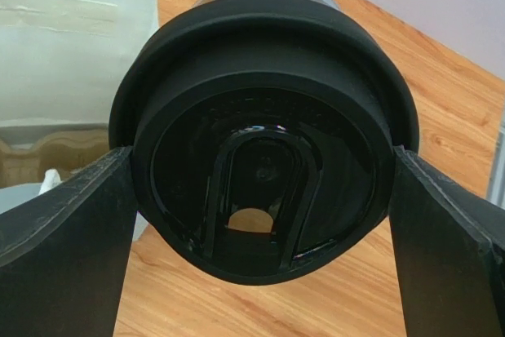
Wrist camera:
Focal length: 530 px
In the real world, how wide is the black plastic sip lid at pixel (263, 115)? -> 7.9cm
